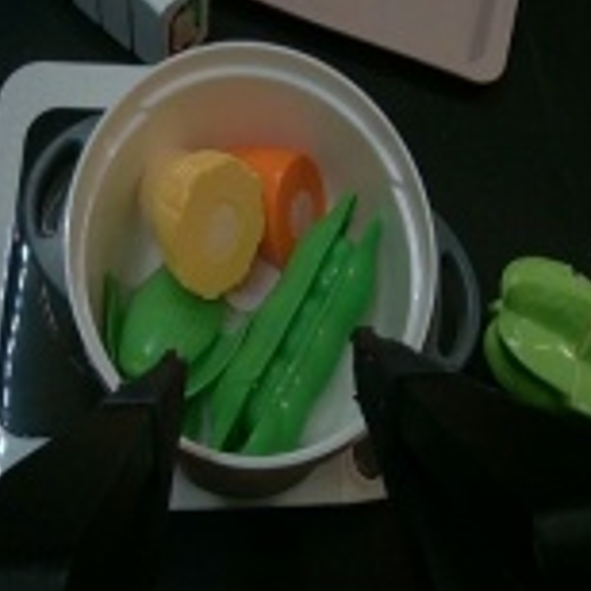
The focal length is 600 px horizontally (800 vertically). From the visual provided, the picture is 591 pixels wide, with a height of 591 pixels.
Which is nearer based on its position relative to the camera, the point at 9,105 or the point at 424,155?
the point at 9,105

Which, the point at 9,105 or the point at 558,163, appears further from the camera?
the point at 558,163

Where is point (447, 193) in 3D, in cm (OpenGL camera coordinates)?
(8.3, 4.2, -33.6)

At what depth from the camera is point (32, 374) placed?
23.5 centimetres

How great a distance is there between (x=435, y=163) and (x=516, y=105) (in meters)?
0.065

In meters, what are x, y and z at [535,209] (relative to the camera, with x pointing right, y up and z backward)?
(0.133, 0.036, -0.341)

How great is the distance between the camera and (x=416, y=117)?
0.353m

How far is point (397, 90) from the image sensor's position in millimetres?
357

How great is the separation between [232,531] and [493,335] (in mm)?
128

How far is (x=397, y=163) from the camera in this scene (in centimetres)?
21.6

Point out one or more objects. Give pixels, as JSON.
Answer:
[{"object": "stove", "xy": [28, 239]}]

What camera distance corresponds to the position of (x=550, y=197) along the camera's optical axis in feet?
1.132

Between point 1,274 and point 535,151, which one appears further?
point 535,151

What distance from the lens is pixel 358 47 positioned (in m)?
0.365

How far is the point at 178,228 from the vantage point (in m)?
0.209

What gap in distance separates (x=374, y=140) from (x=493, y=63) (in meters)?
0.177

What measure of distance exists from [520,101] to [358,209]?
0.611 feet

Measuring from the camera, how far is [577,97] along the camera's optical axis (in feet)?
1.227
